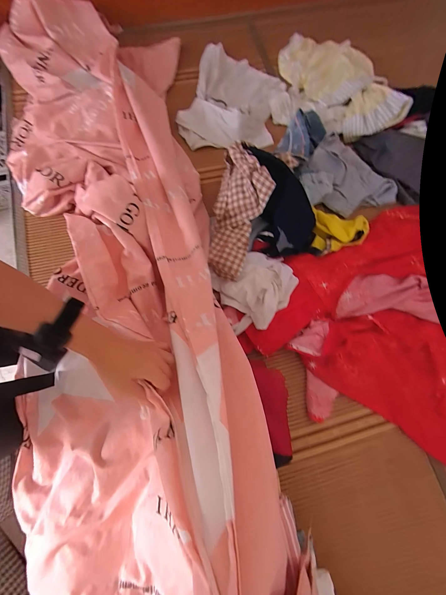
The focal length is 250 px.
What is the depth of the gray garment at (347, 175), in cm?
72.2
